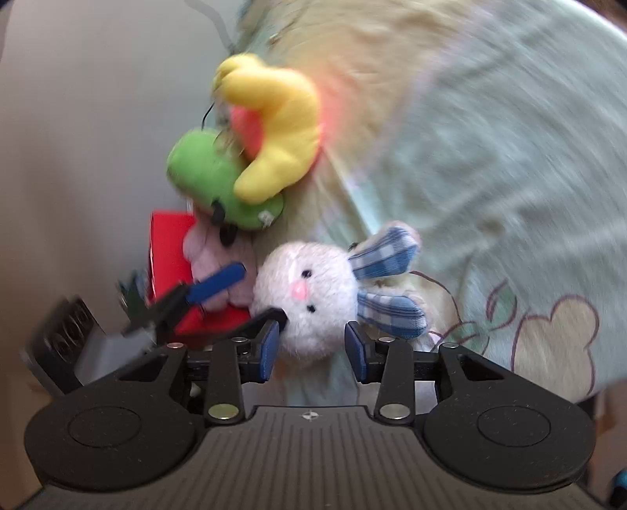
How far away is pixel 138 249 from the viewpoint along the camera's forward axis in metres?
0.958

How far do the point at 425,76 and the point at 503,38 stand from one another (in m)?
0.054

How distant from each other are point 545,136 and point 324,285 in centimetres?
11.9

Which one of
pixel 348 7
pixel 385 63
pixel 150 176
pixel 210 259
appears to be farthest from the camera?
pixel 150 176

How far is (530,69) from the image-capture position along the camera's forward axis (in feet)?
0.261

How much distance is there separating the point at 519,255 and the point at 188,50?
70.5 cm

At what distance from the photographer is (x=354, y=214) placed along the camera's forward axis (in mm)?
191

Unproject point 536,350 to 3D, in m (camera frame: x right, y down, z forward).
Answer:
(0.088, 0.038, 0.085)

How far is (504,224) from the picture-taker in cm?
10.2

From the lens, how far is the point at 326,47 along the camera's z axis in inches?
8.87

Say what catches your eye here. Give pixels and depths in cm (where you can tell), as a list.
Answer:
- red box (169, 251): 34.6 cm
- white bunny (310, 298): 13.4 cm
- worktop (490, 177): 10.7 cm
- pink plush (218, 264)

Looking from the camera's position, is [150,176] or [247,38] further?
[150,176]

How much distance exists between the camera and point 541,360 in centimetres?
8.2

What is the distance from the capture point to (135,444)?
40mm

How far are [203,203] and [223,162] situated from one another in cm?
4.0

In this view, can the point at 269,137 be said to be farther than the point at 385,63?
Yes

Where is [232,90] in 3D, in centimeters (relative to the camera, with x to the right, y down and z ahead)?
(-5.1, -10.5, 16.2)

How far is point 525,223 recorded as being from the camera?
93 millimetres
